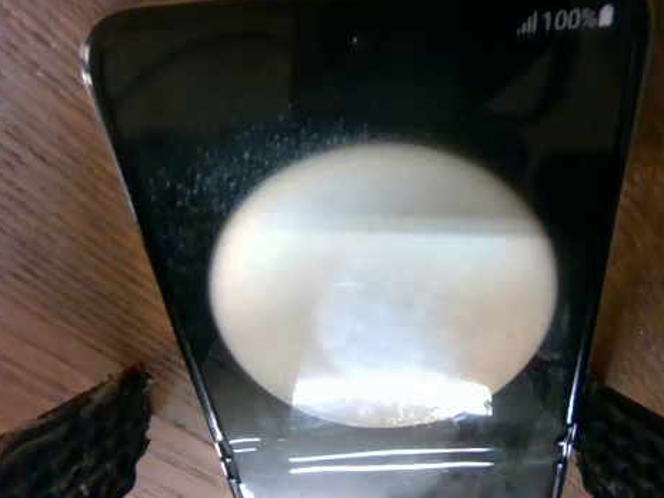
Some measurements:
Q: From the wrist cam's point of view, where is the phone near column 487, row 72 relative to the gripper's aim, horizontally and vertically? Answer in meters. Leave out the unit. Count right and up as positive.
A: +0.02, +0.07
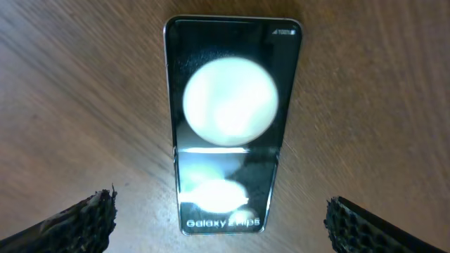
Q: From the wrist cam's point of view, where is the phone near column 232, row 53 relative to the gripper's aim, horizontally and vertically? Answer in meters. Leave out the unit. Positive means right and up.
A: +0.00, +0.05
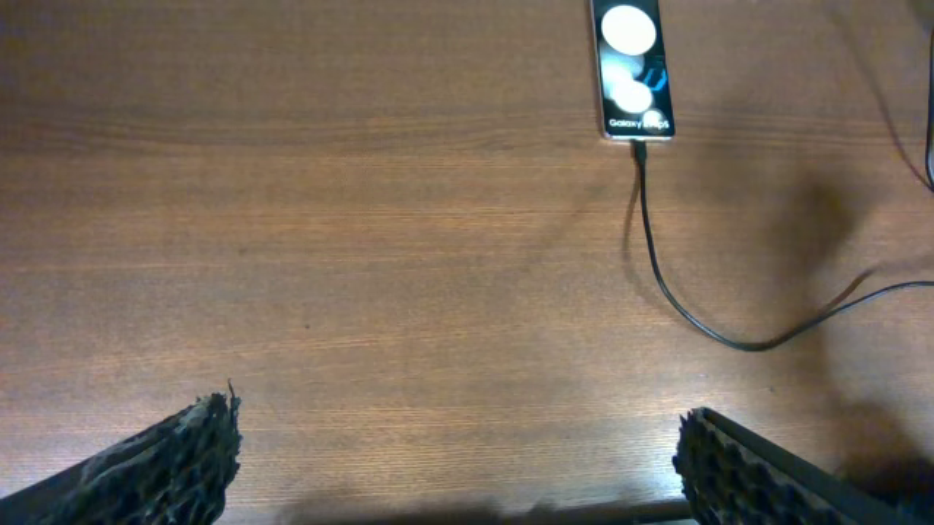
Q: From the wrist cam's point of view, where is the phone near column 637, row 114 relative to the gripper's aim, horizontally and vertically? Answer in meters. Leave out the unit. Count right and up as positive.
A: +0.16, +0.00
